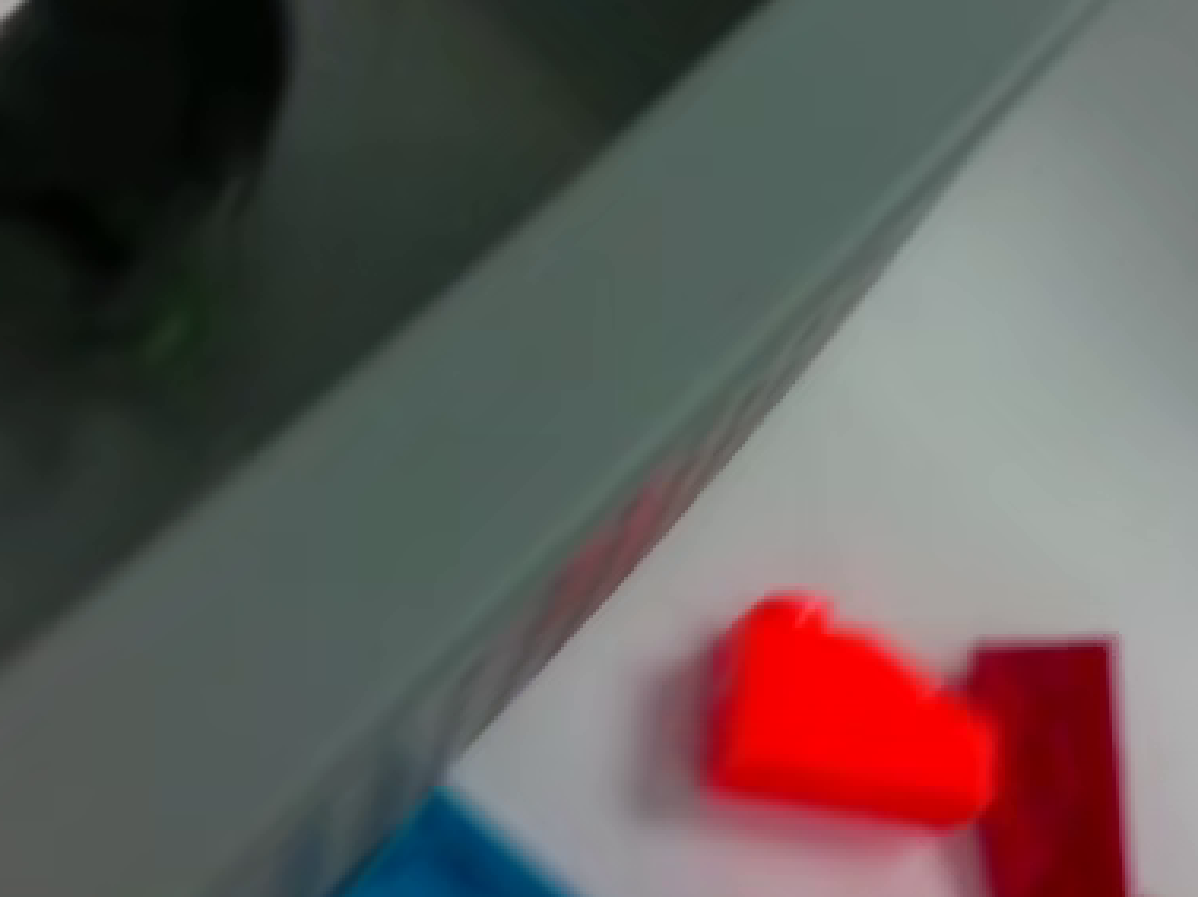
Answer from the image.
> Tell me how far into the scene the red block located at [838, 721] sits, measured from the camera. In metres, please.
around 0.222 metres
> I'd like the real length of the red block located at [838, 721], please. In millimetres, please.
around 34 millimetres
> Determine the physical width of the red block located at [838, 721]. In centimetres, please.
around 2.2 centimetres
